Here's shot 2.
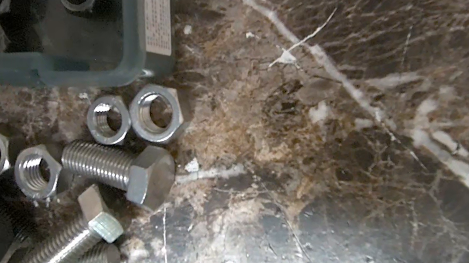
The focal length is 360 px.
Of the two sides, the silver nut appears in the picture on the left.
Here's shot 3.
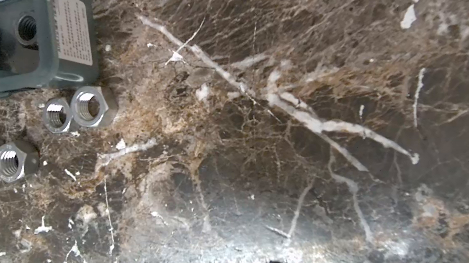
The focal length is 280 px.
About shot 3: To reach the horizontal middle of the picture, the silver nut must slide right.
